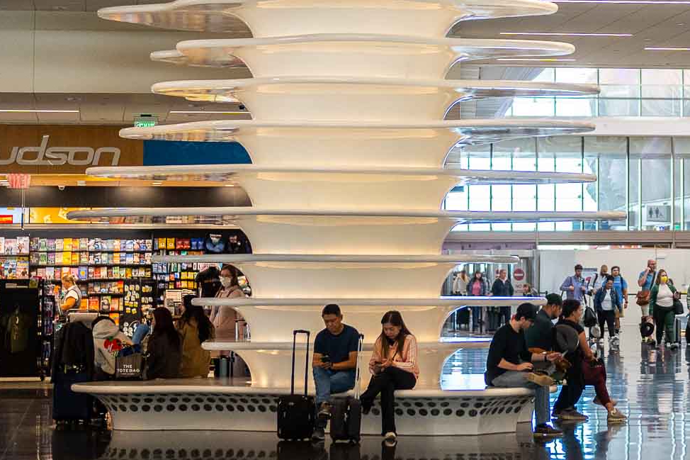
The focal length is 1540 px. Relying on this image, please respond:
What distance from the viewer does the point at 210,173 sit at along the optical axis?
13.3m

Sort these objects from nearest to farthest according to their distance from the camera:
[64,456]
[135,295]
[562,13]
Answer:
[64,456]
[562,13]
[135,295]

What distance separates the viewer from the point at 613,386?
19.8 metres

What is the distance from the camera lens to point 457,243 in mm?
41915

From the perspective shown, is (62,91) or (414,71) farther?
(62,91)

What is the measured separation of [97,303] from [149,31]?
922 centimetres

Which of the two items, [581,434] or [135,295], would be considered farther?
[135,295]

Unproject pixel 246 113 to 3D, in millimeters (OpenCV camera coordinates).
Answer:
(-1314, -1559, 20584)

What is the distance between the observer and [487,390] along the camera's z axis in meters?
13.4

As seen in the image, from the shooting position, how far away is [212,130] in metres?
13.9

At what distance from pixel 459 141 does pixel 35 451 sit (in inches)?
178

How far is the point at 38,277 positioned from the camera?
2281 cm

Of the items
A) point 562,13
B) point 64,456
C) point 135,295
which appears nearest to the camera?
point 64,456

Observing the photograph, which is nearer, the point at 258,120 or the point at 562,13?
the point at 258,120

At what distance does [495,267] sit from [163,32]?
1063 inches

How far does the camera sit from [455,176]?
13367 mm

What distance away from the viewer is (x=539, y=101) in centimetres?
4388

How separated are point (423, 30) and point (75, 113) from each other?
392 inches

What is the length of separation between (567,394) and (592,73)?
3351cm

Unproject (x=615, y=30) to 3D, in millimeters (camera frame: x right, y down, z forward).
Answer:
(3335, -2465, 18741)

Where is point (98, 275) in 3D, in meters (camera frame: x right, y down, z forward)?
(-4.21, 0.76, 26.82)

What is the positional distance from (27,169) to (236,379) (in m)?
7.37

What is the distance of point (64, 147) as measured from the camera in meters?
21.7
